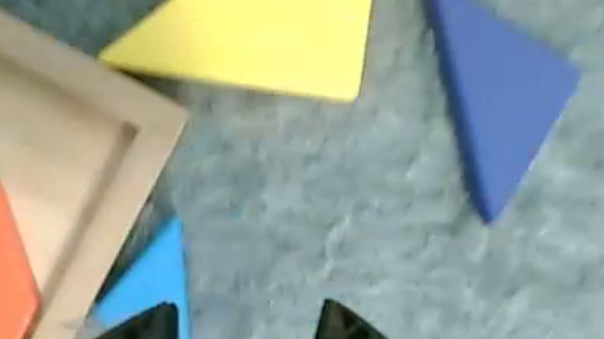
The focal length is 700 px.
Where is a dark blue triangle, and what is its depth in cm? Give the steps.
Location: (501, 85)
Opposite edges: (448, 105), (577, 75)
Apparent size = sqrt((577 - 448)^2 + (105 - 75)^2) = 132 px
Actual size ≈ 3.4 cm
Distance = focal length * actual size / apparent size = 700 * 3.4 / 132 = 18.0 cm
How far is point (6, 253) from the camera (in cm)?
18.4
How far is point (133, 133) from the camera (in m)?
0.187
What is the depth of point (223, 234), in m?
0.192
